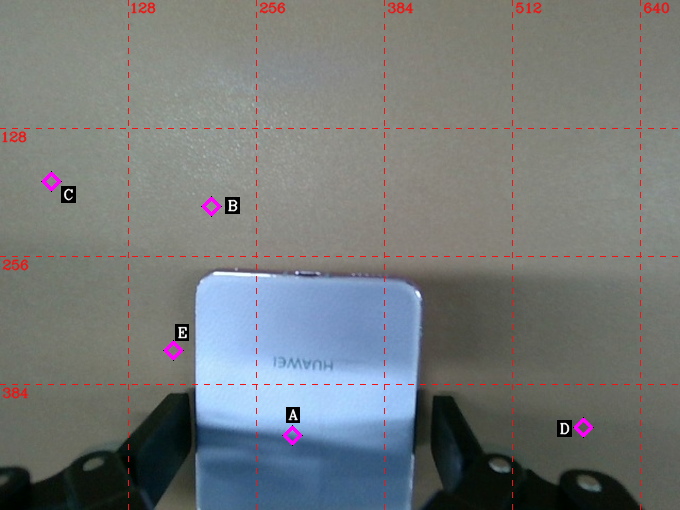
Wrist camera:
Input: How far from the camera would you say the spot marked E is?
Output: approximately 15.2cm
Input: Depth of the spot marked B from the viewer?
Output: approximately 14.8cm
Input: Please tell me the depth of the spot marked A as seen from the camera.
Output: approximately 13.6cm
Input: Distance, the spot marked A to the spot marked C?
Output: approximately 12.6cm
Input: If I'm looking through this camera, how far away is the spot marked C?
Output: approximately 14.9cm
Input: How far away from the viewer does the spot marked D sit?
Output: approximately 14.9cm
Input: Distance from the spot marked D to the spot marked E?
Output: approximately 15.3cm
